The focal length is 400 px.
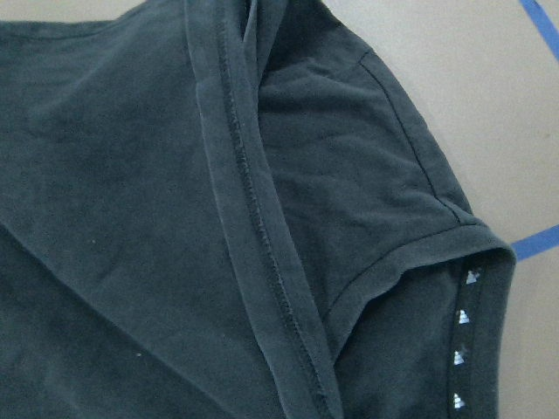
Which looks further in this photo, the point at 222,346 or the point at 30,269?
the point at 30,269

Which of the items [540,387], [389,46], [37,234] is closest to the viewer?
[540,387]

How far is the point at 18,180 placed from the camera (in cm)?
23.0

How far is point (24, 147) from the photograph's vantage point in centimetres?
23.5

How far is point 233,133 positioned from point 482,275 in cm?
14.9

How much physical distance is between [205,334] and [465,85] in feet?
0.673

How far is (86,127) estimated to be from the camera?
24.2 centimetres

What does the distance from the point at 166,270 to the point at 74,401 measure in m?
0.082

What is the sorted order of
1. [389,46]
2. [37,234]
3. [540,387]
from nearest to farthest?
[540,387] < [37,234] < [389,46]

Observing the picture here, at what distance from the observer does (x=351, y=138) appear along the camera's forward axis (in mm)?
229

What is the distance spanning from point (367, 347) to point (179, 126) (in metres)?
0.160

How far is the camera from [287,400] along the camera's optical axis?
0.617 ft

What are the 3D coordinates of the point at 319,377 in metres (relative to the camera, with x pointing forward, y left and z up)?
(0.193, -0.018, -0.081)

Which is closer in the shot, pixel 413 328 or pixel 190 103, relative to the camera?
pixel 413 328

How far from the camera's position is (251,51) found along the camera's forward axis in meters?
0.222

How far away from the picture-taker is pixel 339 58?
23.9 centimetres

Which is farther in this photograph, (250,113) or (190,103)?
(190,103)

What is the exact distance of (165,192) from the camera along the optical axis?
0.228m

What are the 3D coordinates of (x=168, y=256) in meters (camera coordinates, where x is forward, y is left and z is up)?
(0.217, 0.060, -0.026)

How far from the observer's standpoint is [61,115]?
24.4 cm

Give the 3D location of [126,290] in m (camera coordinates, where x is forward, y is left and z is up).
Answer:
(0.213, 0.081, -0.043)

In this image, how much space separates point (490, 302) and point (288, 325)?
0.102 m

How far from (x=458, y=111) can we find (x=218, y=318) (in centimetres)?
18.0
